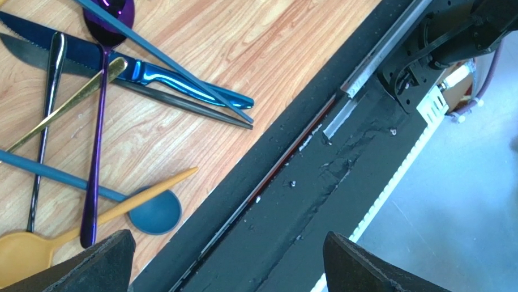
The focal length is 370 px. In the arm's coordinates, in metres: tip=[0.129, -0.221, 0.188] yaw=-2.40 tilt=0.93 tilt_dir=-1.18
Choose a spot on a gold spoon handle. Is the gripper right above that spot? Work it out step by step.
Gold spoon handle: at (118, 65)
Going straight down, the gripper lands at: (142, 212)
Offset right in the picture: about -0.021 m
Offset up in the picture: about 0.117 m
Picture right, in the arm's axes = (cos(yaw), sin(yaw)) = (cos(-2.40), sin(-2.40)) = (-0.737, -0.675)
Picture up, in the arm's axes = (-sin(yaw), cos(yaw)) = (0.675, -0.737)
Move = offset right * picture right + offset up * picture up = -0.021 * (-0.737, -0.675) + 0.117 * (0.675, -0.737) = (0.094, -0.072) m
Goal = tip + move = (0.129, -0.221) + (0.094, -0.072) = (0.223, -0.293) m
Length of the move = sqrt(0.094^2 + (-0.072)^2) = 0.118 m
Lined up (within 0.02 m)? 0.118 >= 0.02, so no
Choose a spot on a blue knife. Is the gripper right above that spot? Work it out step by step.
Blue knife: at (142, 72)
Going straight down, the gripper lands at: (142, 212)
Offset right in the picture: about 0.001 m
Offset up in the picture: about 0.116 m
Picture right, in the arm's axes = (cos(yaw), sin(yaw)) = (cos(-2.40), sin(-2.40)) = (-0.737, -0.675)
Picture up, in the arm's axes = (-sin(yaw), cos(yaw)) = (0.675, -0.737)
Move = offset right * picture right + offset up * picture up = 0.001 * (-0.737, -0.675) + 0.116 * (0.675, -0.737) = (0.078, -0.086) m
Goal = tip + move = (0.129, -0.221) + (0.078, -0.086) = (0.207, -0.307) m
Length of the move = sqrt(0.078^2 + (-0.086)^2) = 0.116 m
Lined up (within 0.02 m)? 0.116 >= 0.02, so no
